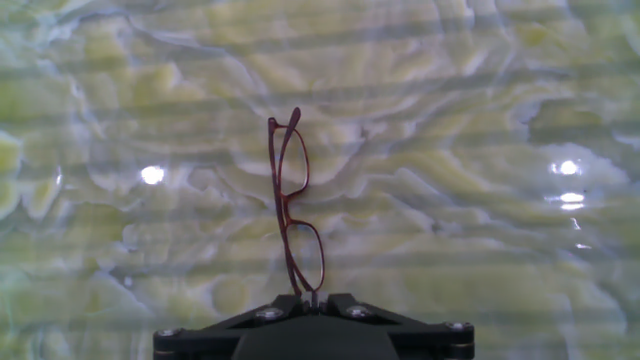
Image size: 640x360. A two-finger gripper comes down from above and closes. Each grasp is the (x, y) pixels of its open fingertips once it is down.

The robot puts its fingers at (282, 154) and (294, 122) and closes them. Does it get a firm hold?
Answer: No

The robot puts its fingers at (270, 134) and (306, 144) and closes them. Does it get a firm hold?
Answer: Yes

